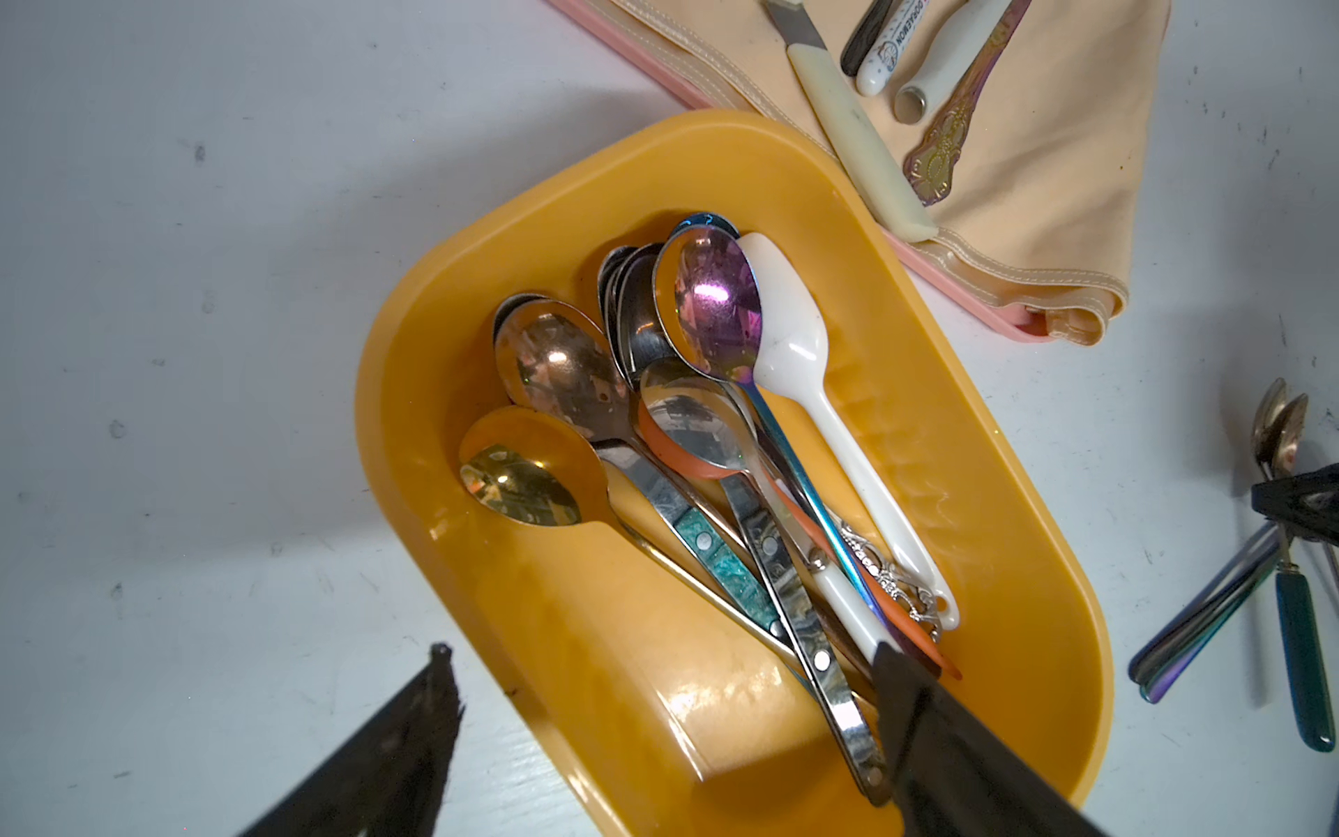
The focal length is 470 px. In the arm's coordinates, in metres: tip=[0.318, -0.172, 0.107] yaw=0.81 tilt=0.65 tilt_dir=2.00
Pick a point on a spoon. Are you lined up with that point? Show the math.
Spoon: pixel (792, 353)
Spot straight below the gripper: (601, 579)
Offset right in the image ~ 0.071 m
Offset up in the image ~ 0.082 m
Image right, in the arm's axes = (cos(yaw), sin(yaw)) = (cos(0.81), sin(0.81)) = (0.689, 0.724)
Image up, in the arm's axes = (-sin(yaw), cos(yaw)) = (-0.724, 0.689)
Move = offset right * image right + offset up * image up = 0.071 * (0.689, 0.724) + 0.082 * (-0.724, 0.689) = (-0.010, 0.108) m
New position = tip + move = (0.318, -0.172) + (-0.010, 0.108) = (0.308, -0.064) m
Length of the move = sqrt((-0.010)**2 + 0.108**2) = 0.108 m
Lined up (within 0.02 m)? 0.108 >= 0.02, so no
